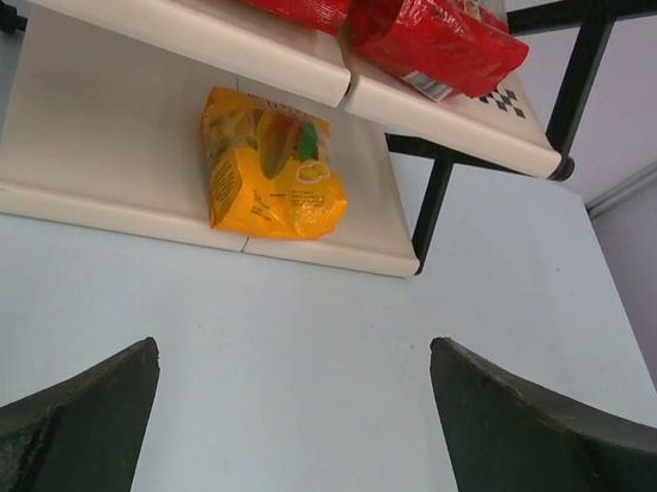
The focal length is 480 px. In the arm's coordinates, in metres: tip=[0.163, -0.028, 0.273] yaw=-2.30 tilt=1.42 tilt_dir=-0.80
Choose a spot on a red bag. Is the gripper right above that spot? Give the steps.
Red bag: at (450, 48)
Where the gripper would land: (122, 467)
Offset right in the image ≈ 0.120 m
Offset up in the image ≈ 0.224 m
Image right, in the arm's axes = (cos(yaw), sin(yaw)) = (cos(-2.30), sin(-2.30)) = (-0.666, -0.746)
Image up, in the arm's axes = (-sin(yaw), cos(yaw)) = (0.746, -0.666)
Move = offset right * image right + offset up * image up = 0.120 * (-0.666, -0.746) + 0.224 * (0.746, -0.666) = (0.087, -0.239) m
Target = tip + move = (0.163, -0.028) + (0.087, -0.239) = (0.250, -0.267) m
Distance to move = sqrt(0.087^2 + (-0.239)^2) = 0.254 m
Lined up (within 0.02 m)? 0.254 >= 0.02, so no
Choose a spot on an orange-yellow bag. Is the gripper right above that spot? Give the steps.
Orange-yellow bag: at (274, 186)
Where the gripper would land: (122, 467)
Offset right in the image ≈ 0.081 m
Offset up in the image ≈ 0.237 m
Image right, in the arm's axes = (cos(yaw), sin(yaw)) = (cos(-2.30), sin(-2.30)) = (-0.666, -0.746)
Image up, in the arm's axes = (-sin(yaw), cos(yaw)) = (0.746, -0.666)
Move = offset right * image right + offset up * image up = 0.081 * (-0.666, -0.746) + 0.237 * (0.746, -0.666) = (0.123, -0.218) m
Target = tip + move = (0.163, -0.028) + (0.123, -0.218) = (0.286, -0.246) m
Distance to move = sqrt(0.123^2 + (-0.218)^2) = 0.250 m
Lined up (within 0.02 m)? 0.250 >= 0.02, so no
